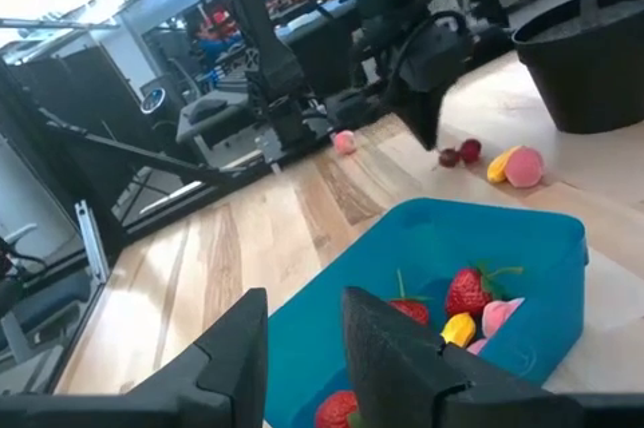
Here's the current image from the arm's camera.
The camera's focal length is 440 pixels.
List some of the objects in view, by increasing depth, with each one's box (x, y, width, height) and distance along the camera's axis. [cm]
red strawberry: [446, 268, 76, 49]; 27.5 cm
pink toy peach: [505, 146, 39, 43]; 37.3 cm
yellow toy fruit: [487, 146, 34, 37]; 39.7 cm
red strawberry: [459, 139, 23, 26]; 45.4 cm

